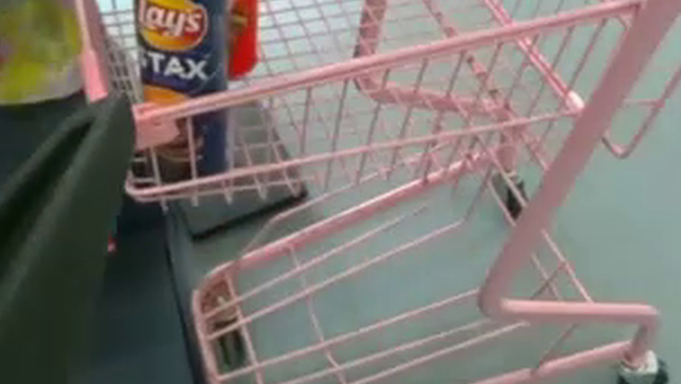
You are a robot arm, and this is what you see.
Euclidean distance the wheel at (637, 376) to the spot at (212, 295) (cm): 63
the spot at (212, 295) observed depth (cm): 112
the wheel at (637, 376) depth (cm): 107
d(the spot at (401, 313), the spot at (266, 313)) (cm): 21
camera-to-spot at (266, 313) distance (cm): 119
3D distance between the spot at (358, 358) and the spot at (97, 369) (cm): 38
